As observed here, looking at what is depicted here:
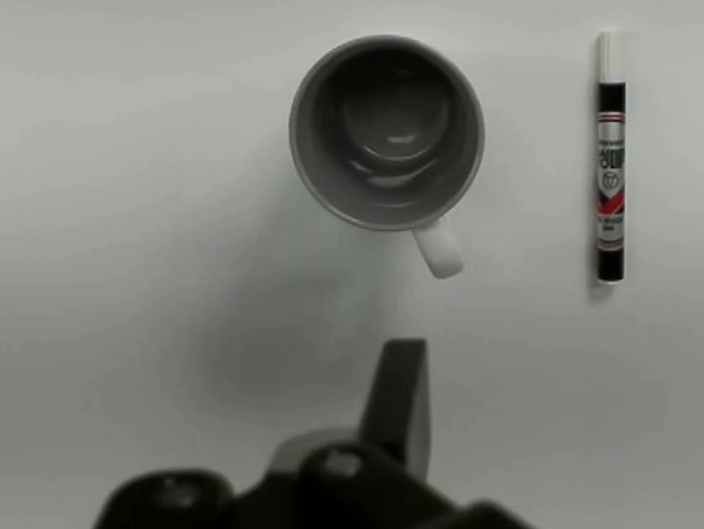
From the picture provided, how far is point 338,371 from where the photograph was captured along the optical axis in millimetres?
568

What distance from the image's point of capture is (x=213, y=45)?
525 millimetres

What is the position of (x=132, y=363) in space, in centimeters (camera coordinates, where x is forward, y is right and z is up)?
(57.7, -12.7, -5.9)

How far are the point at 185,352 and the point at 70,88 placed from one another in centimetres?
16.2

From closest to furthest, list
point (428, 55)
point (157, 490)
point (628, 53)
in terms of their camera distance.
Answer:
point (157, 490) → point (428, 55) → point (628, 53)

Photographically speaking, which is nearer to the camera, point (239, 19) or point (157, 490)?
point (157, 490)

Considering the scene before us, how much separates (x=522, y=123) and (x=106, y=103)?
0.758 feet

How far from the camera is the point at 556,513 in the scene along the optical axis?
0.583 m

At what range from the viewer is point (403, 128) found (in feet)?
1.711

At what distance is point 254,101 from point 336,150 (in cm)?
6.9

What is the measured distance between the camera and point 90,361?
578 millimetres

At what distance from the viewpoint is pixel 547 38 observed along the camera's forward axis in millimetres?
509

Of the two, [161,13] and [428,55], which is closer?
[428,55]

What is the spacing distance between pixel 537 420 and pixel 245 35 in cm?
28.6

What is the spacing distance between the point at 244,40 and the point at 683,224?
0.896ft

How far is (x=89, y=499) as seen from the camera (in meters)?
0.602

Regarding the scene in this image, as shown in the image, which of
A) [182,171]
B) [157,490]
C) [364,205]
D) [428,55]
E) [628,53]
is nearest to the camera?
[157,490]

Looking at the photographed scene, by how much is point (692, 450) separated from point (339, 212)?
30.5 cm

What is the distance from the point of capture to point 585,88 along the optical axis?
0.514 meters

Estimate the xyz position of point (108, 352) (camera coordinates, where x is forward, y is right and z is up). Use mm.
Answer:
(576, -140, -52)

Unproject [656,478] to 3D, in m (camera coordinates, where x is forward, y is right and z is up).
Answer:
(0.572, 0.196, -0.138)

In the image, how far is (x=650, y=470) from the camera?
1.871ft
